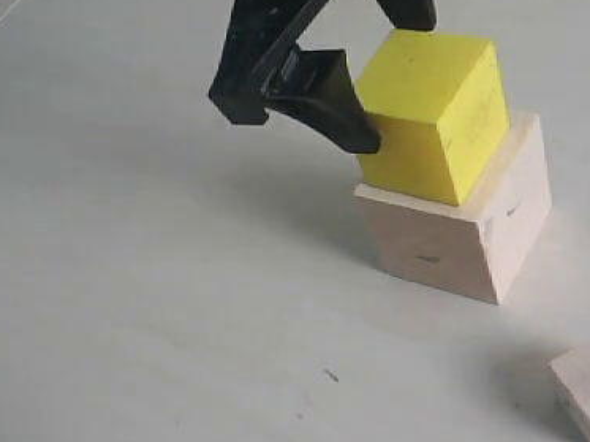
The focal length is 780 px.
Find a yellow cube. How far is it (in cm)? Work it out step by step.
Position in the image: (431, 87)
Edges: (424, 199), (439, 33)
Size in the image = sqrt((439 - 424)^2 + (199 - 33)^2) = 167 px
Actual size ≈ 8.4 cm
Distance = focal length * actual size / size in the image = 780 * 8.4 / 167 = 39.2 cm
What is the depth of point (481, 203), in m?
0.414
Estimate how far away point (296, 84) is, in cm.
36.6
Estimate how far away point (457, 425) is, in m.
0.440
